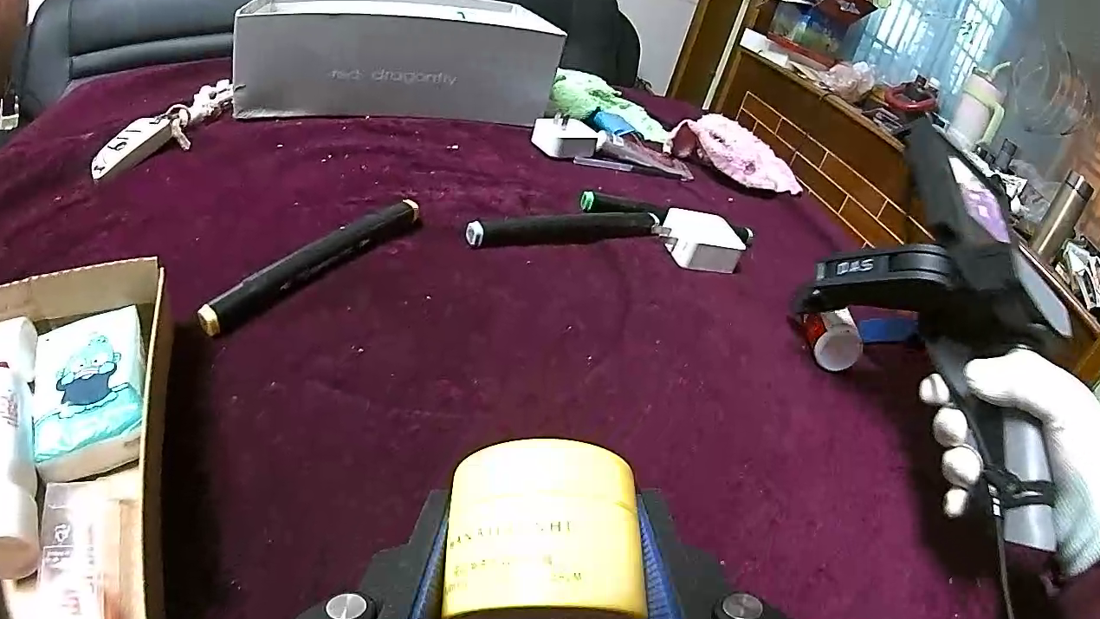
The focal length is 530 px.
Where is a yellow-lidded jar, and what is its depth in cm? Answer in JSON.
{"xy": [544, 550], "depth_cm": 8.5}
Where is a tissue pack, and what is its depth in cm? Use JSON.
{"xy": [92, 367], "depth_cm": 15.5}
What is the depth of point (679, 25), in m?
1.589
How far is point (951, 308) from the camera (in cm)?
19.6
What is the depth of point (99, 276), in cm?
17.2
